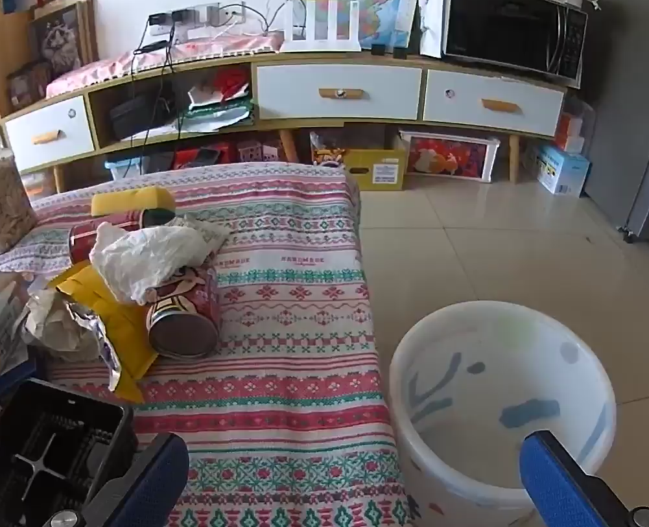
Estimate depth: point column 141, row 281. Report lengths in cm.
26.2 centimetres
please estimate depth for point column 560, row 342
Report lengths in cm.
30.6 centimetres
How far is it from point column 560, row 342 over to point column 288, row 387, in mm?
240 millimetres
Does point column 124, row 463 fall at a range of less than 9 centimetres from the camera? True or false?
False
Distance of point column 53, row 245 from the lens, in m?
0.421 metres
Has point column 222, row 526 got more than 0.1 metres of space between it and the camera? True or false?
True
